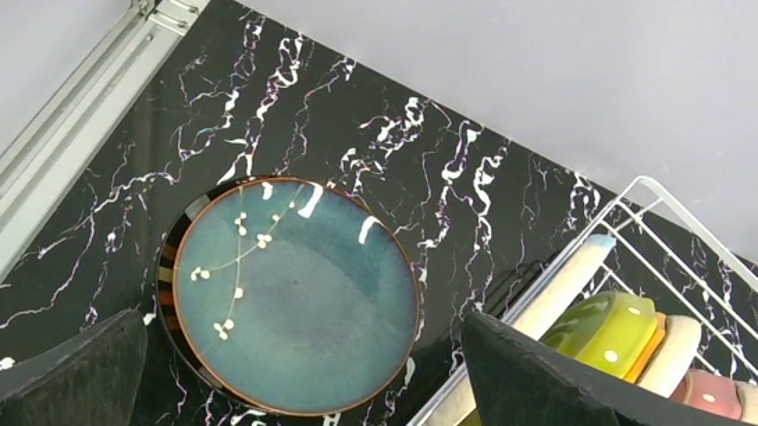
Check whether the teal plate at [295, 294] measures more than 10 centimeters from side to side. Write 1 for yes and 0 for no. 1
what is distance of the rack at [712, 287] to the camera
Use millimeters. approx. 663 millimeters
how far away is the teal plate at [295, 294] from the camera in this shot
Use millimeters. approx. 477 millimeters
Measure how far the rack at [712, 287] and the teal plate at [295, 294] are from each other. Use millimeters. approx. 542 millimeters
